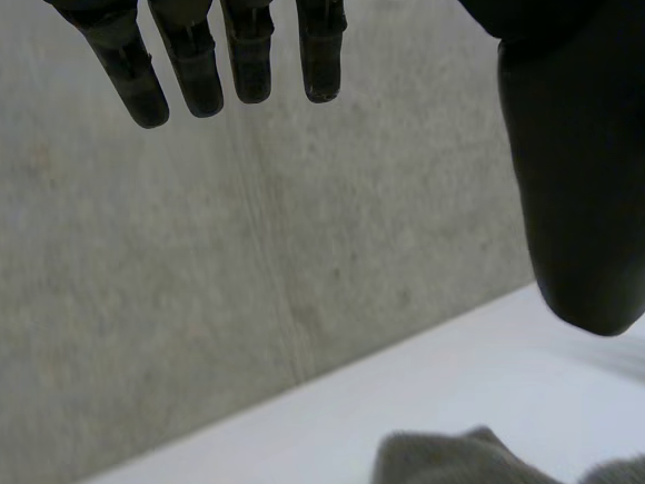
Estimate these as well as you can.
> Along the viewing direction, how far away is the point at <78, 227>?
56.4 centimeters
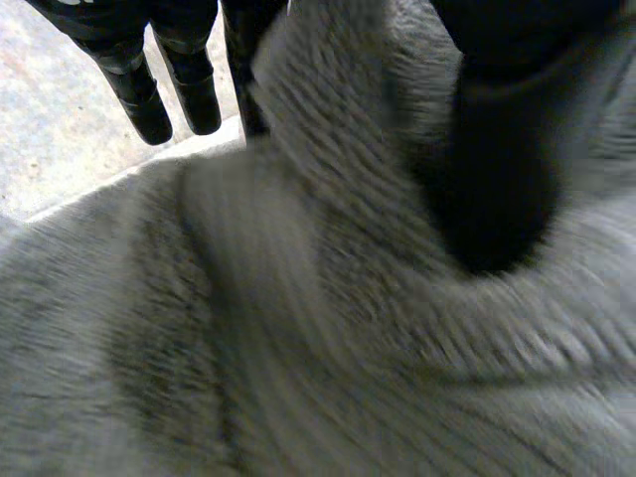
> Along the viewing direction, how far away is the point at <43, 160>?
45.8 centimeters
